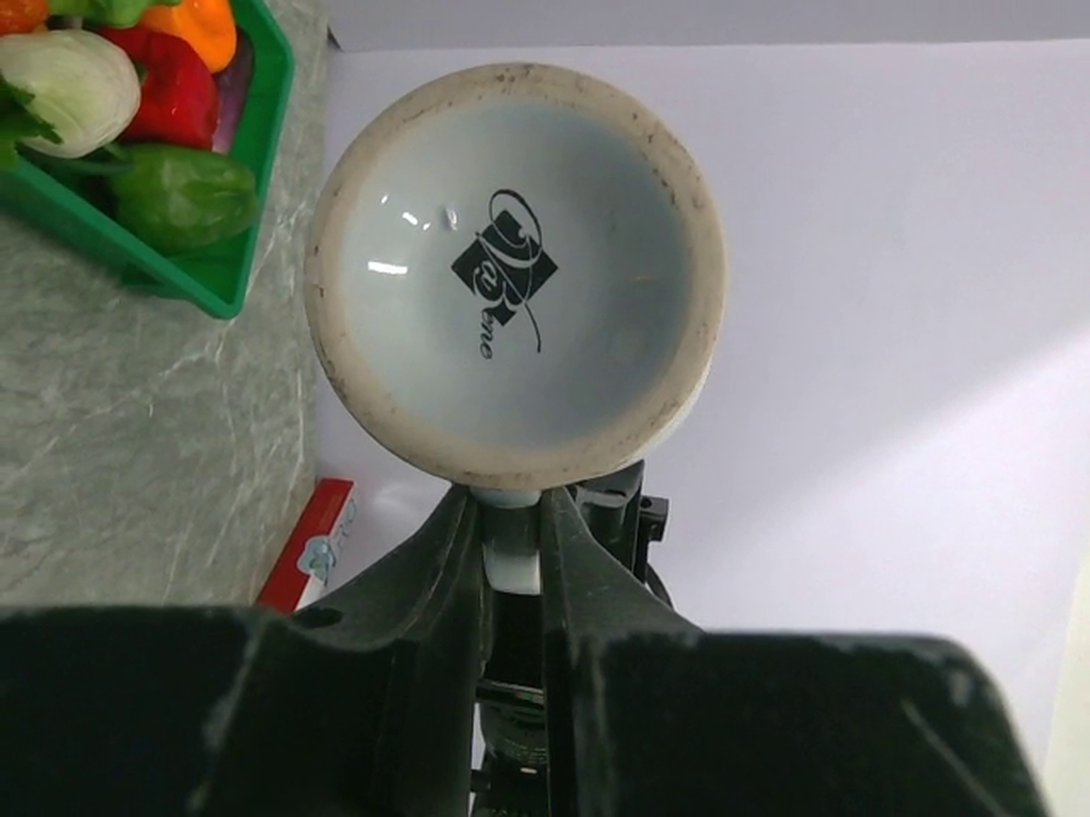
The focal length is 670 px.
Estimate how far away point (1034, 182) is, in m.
0.702
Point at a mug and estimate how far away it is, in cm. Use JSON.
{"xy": [516, 256], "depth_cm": 10.9}
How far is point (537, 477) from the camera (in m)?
0.106
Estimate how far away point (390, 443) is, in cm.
10.5
